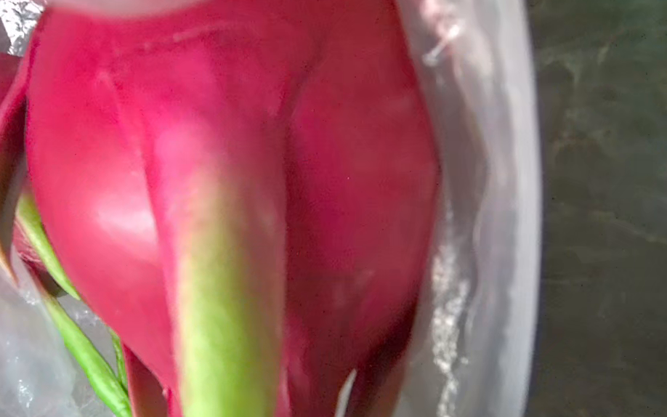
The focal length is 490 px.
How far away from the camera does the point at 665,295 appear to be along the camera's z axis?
0.427 ft

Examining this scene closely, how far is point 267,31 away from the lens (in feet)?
0.210

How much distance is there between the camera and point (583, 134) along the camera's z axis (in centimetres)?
14.9

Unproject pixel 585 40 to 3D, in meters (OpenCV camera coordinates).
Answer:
(0.068, -0.042, 0.156)

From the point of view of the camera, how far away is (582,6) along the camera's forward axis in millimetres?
159

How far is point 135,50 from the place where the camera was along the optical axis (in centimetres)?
6.7

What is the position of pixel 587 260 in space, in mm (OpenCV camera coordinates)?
(65, 14, 140)

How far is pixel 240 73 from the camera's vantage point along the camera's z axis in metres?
0.063

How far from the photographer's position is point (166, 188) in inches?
2.34

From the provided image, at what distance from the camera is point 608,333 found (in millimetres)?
133

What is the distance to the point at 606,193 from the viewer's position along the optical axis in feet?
0.467

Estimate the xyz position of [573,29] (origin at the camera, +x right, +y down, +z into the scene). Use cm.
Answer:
(6.5, -4.5, 15.9)
